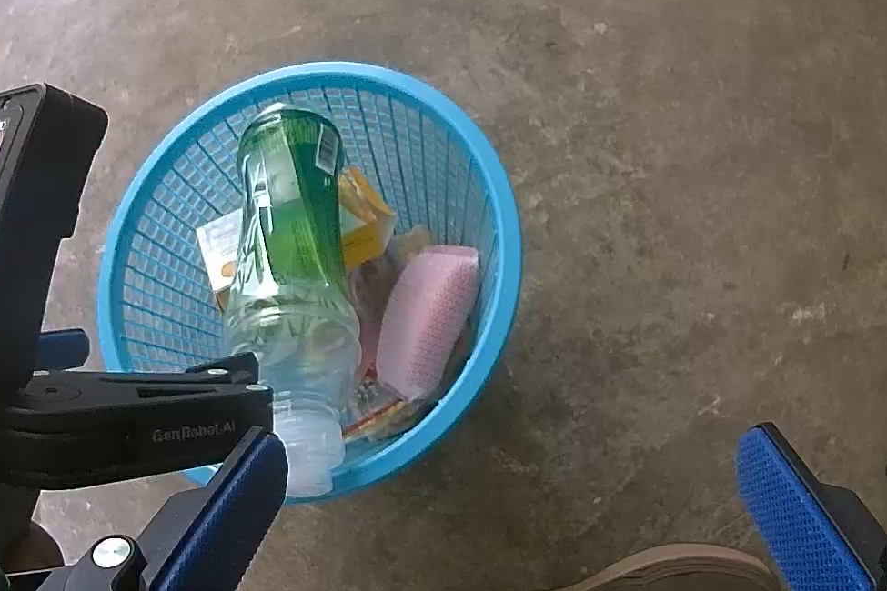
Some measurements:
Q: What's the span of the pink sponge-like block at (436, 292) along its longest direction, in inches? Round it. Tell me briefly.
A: The length of the pink sponge-like block at (436, 292) is about 4 inches.
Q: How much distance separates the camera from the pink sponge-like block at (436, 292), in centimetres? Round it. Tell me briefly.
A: The camera is separated from the pink sponge-like block at (436, 292) by 35 centimetres.
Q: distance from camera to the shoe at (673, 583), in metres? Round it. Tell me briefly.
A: From where the picture was taken, the shoe at (673, 583) is about 0.39 metres away.
